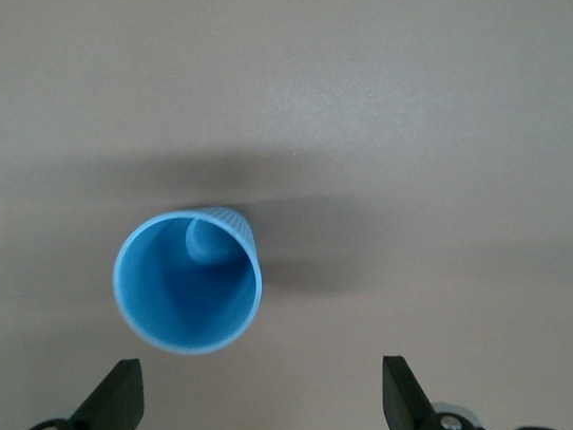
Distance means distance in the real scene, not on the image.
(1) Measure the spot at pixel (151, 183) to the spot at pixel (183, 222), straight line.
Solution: around 4.0 centimetres
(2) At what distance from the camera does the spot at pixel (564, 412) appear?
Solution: around 35.5 centimetres
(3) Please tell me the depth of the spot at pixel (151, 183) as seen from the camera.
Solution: around 32.5 centimetres
